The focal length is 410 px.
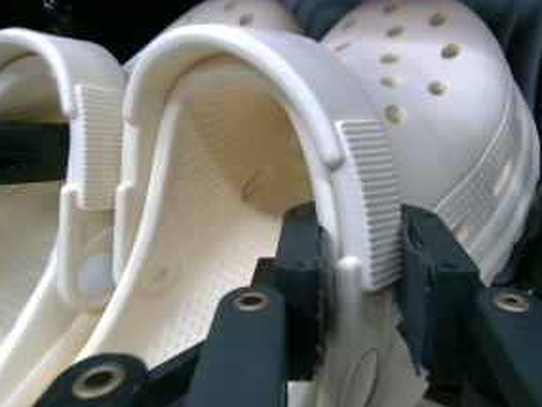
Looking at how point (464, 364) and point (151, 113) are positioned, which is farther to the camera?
point (151, 113)

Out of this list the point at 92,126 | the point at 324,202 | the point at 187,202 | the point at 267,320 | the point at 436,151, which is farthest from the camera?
the point at 187,202

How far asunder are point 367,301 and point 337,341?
1.1 centimetres

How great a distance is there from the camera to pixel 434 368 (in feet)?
0.239

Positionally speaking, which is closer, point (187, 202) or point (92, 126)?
point (92, 126)

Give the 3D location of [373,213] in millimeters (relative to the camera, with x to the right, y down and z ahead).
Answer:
(23, 2, 91)

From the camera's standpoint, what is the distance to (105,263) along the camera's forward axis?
173 mm

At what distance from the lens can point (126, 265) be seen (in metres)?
0.172

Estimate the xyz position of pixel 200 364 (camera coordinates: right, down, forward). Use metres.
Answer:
(-0.009, 0.022, 0.057)

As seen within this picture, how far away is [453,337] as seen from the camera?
0.071 meters

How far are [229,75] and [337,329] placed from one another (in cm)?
8.9

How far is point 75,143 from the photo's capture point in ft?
0.514

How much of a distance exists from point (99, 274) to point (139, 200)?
0.111ft

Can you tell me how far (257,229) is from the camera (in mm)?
193

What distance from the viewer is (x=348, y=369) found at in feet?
0.286

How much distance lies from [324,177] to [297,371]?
4.2 centimetres

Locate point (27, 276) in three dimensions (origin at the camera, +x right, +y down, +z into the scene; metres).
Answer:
(-0.115, 0.035, 0.212)

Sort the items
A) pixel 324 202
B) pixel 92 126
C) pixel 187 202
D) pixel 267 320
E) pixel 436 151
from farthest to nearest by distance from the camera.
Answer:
pixel 187 202 → pixel 92 126 → pixel 436 151 → pixel 324 202 → pixel 267 320

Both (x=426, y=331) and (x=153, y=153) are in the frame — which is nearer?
(x=426, y=331)

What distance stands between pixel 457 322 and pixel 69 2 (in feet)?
0.826

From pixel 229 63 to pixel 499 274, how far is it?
0.427 ft

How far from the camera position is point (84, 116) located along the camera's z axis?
157 mm

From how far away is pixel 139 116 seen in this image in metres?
0.155
